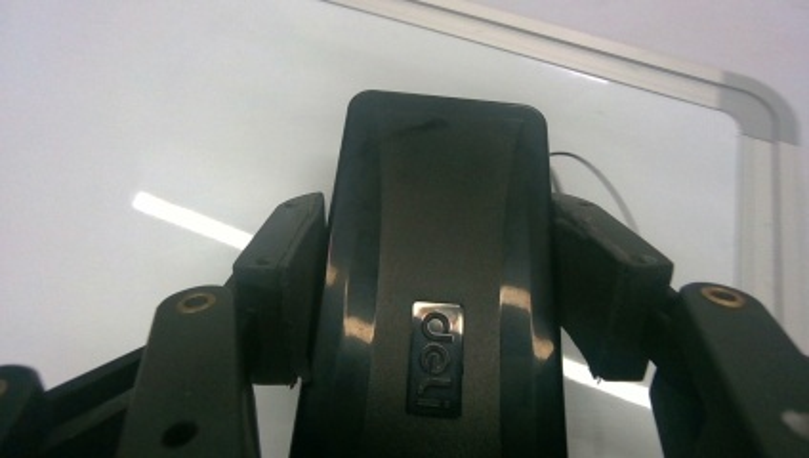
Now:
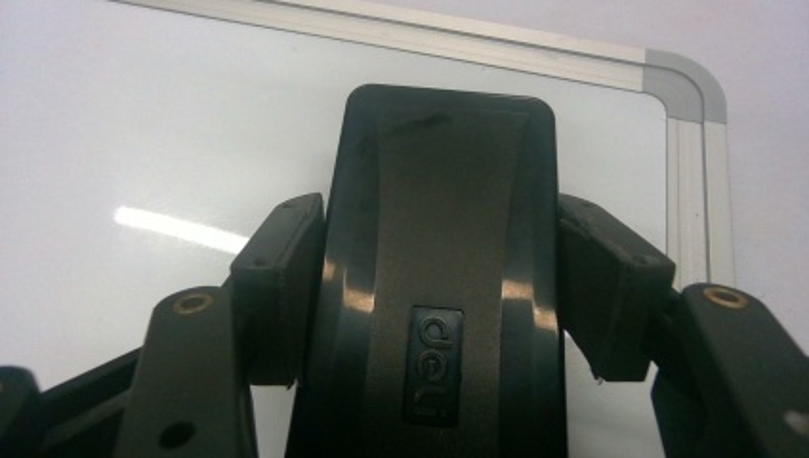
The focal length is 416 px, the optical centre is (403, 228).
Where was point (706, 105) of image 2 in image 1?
[781, 128]
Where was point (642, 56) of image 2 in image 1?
[719, 77]
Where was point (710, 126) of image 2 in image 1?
[783, 147]
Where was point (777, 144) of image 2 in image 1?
out of view
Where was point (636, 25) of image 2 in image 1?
[710, 51]
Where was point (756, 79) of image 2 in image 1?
out of view
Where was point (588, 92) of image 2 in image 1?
[665, 104]
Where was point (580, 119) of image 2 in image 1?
[657, 127]
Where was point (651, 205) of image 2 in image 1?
[721, 211]
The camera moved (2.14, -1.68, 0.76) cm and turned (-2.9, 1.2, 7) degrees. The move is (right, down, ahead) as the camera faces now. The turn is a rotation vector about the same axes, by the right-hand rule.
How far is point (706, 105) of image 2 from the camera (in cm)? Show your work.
Match in image 1: (781, 128)
Lens distortion: small
Without the rotation = (781, 128) rotated by (2.9, -1.2, -7) degrees = (755, 63)
Shift in x = 755 − 706 = 49 px
Pixels from centre = 755 − 403 = 352 px
Depth = (focal length × move right − pixels from centre × move ahead) / shift = (416 × 2.14 − 352 × 0.76) / 49 = (890.24 − 267.52) / 49 = 622.72 / 49 = 12.7 cm
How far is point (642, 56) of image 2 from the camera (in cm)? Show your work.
Match in image 1: (719, 77)
Lens distortion: small
Without the rotation = (719, 77) rotated by (2.9, -1.2, -7) degrees = (690, 18)
Shift in x = 690 − 642 = 48 px
Pixels from centre = 690 − 403 = 287 px
Depth = (focal length × move right − pixels from centre × move ahead) / shift = (416 × 2.14 − 287 × 0.76) / 48 = (890.24 − 218.12) / 48 = 672.12 / 48 = 14.0 cm
